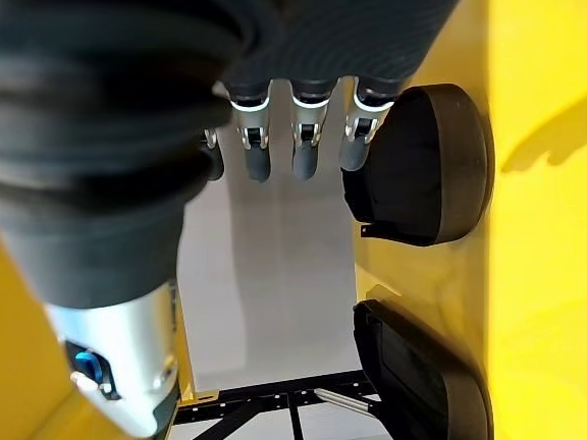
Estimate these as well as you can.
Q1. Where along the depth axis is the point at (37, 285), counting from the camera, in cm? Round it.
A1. 6 cm, roughly.

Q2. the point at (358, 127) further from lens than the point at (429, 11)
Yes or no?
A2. yes

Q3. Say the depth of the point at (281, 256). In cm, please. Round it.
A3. Its depth is about 86 cm.

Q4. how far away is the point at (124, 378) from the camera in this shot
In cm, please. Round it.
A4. That's 7 cm.

